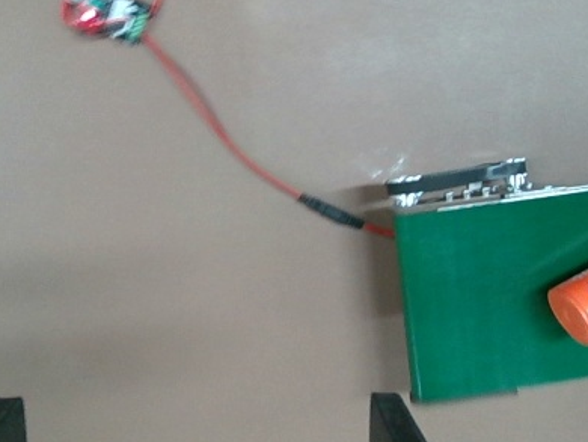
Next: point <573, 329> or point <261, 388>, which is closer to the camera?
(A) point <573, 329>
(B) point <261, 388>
A
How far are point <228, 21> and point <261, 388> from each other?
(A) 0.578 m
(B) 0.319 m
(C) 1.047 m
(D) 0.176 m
B
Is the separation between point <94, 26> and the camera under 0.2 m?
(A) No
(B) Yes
A
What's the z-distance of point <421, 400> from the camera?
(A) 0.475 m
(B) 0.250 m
A
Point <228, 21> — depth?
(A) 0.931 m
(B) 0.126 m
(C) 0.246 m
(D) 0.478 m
D
